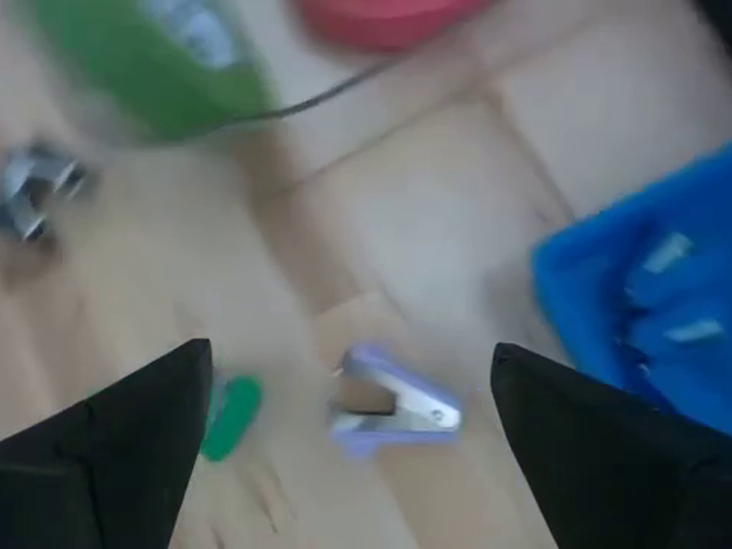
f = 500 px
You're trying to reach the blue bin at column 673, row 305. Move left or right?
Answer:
right
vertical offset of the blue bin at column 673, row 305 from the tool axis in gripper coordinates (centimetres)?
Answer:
down: 2.3 cm
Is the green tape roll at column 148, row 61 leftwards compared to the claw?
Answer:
yes
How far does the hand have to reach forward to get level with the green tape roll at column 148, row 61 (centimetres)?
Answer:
6.4 cm
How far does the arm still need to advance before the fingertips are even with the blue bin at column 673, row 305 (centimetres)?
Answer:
8.3 cm
